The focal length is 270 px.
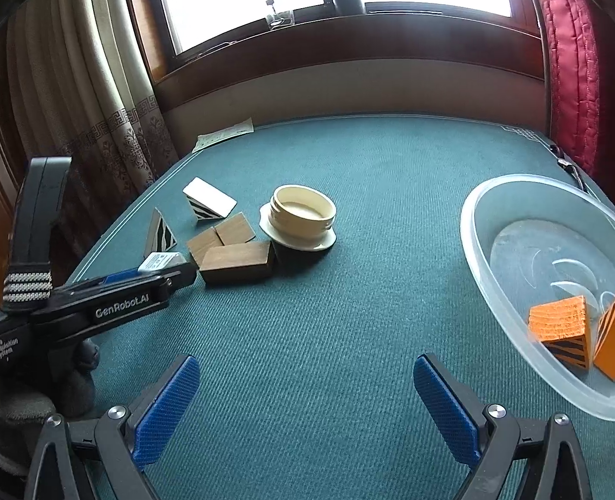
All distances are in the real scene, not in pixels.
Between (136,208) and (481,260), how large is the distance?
0.473 meters

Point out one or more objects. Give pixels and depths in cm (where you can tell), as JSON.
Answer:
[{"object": "dark wood-framed window", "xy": [289, 0]}, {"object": "table", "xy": [350, 303], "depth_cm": 16.7}, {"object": "cream wall", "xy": [350, 90], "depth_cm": 51.5}]

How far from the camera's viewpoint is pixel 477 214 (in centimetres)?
16.4

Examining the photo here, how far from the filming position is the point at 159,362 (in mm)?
158

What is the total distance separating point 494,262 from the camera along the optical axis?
0.534 feet

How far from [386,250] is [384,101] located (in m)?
0.468

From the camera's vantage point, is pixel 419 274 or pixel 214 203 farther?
pixel 214 203

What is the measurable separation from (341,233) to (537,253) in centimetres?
17.1

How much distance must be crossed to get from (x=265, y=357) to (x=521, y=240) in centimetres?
22.1

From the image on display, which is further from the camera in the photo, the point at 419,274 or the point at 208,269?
the point at 208,269

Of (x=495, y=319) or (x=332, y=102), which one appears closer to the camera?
(x=495, y=319)

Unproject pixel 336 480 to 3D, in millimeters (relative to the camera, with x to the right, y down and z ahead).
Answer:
(14, 106, 89)

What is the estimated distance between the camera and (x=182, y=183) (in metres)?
0.403

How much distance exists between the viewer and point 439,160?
0.292 m

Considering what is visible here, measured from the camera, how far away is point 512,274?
0.151 metres

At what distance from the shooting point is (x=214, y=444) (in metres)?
0.111

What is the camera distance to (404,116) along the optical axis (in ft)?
1.476

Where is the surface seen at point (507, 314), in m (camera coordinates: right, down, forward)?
(0.097, 0.028, 0.099)
